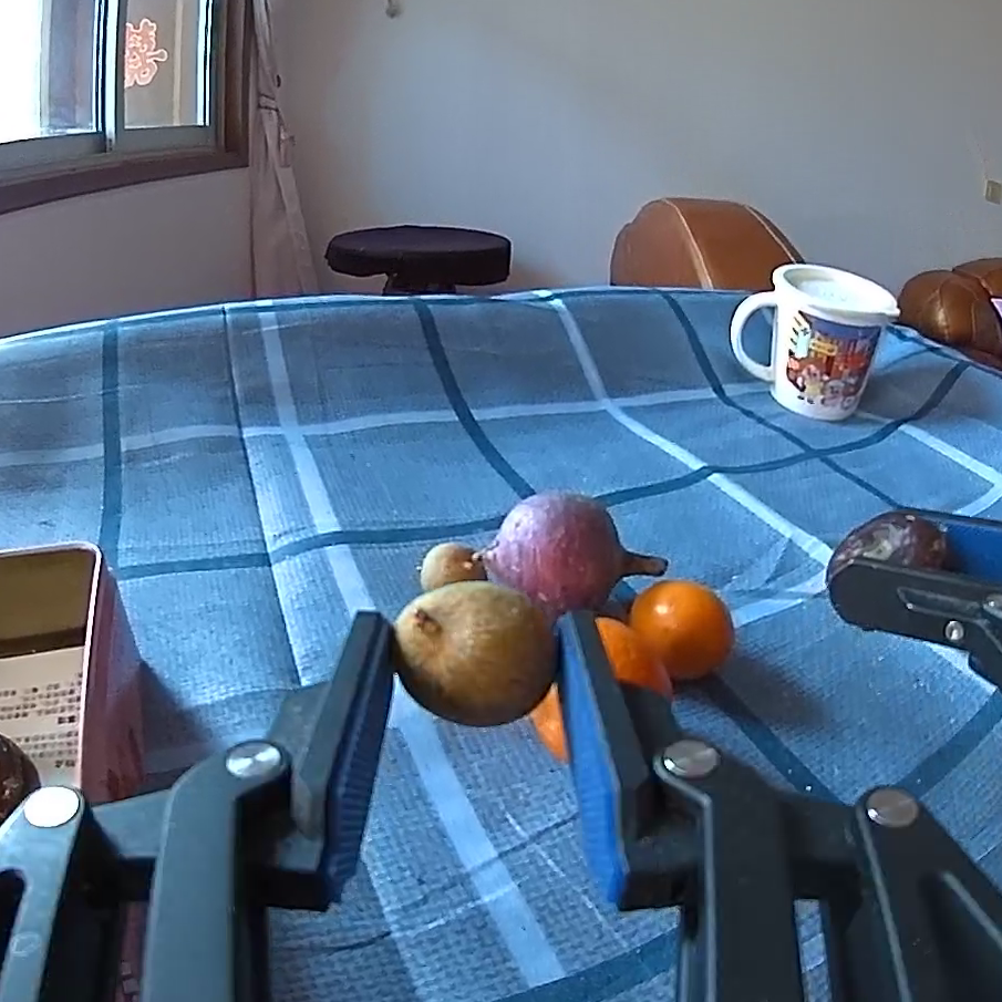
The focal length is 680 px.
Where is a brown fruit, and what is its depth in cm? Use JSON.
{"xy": [476, 653], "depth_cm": 10.7}
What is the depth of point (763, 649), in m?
0.238
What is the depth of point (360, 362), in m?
0.412
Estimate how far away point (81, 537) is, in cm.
28.0
